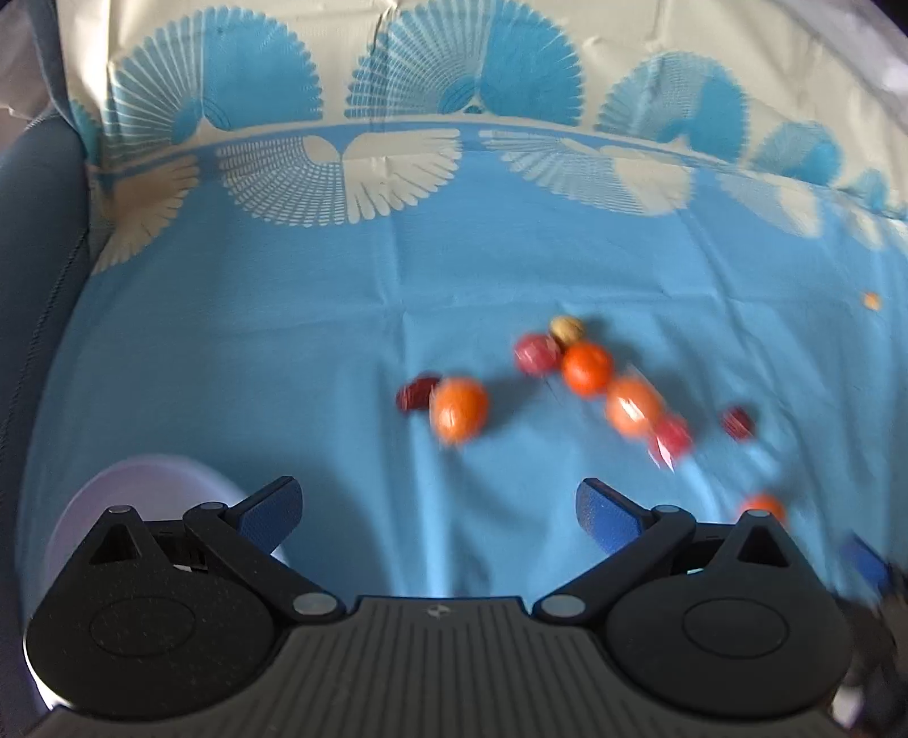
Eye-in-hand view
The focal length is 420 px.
(1) Not the length, the width: how wide is the orange fruit at (458,406)?
1: 7 centimeters 2: 3 centimeters
Solution: 2
(2) What's the distance from my viewpoint to the orange fruit at (458,406)?
1: 25 centimeters 2: 52 centimeters
Solution: 1
(3) Let me know the depth of the tiny yellow fruit at (566,329).
1: 28 centimeters 2: 8 centimeters 3: 15 centimeters 4: 5 centimeters
Solution: 1
(4) What distance separates the orange fruit at (458,406) from the tiny yellow fruit at (566,329)?
1: 42 centimeters 2: 20 centimeters 3: 10 centimeters 4: 86 centimeters
Solution: 3
